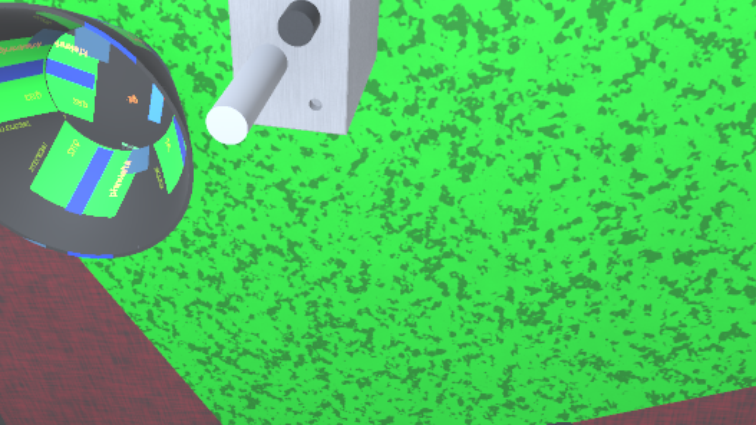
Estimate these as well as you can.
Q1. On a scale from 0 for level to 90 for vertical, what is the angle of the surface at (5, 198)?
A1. 66 degrees

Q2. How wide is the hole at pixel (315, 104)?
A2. 0.2 inches

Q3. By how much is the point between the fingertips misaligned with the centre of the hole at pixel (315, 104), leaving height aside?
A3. 1.3 inches

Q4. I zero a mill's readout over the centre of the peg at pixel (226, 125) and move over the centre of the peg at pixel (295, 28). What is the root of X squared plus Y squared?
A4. 0.9 inches

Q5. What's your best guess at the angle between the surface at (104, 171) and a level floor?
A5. 61 degrees

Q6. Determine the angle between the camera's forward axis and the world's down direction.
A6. 35 degrees

